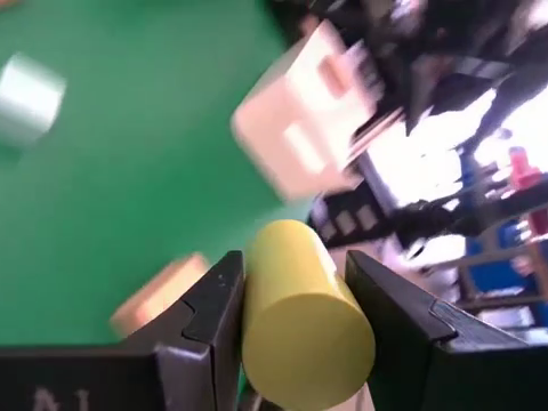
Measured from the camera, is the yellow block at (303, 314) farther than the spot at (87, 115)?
No.
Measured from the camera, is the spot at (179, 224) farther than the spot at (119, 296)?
Yes.
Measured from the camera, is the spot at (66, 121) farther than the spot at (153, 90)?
No.
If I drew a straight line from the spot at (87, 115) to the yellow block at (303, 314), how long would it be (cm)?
23.3 centimeters.
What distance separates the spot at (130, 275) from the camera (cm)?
24.2 centimeters.
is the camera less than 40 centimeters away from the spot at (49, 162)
Yes.
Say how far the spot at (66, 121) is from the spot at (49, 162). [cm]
3.4 centimeters.
